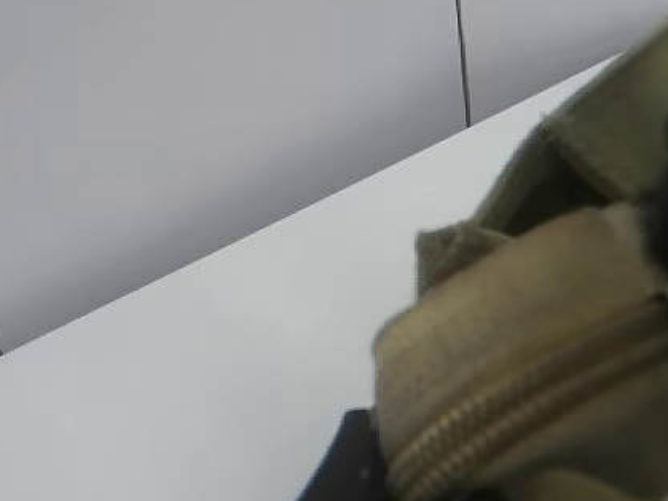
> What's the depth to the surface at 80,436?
Roughly 363 mm
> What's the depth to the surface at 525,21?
Roughly 570 mm
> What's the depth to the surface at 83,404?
Roughly 380 mm
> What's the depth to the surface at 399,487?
Roughly 93 mm
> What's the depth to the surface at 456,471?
Roughly 88 mm
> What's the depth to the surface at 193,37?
Roughly 431 mm
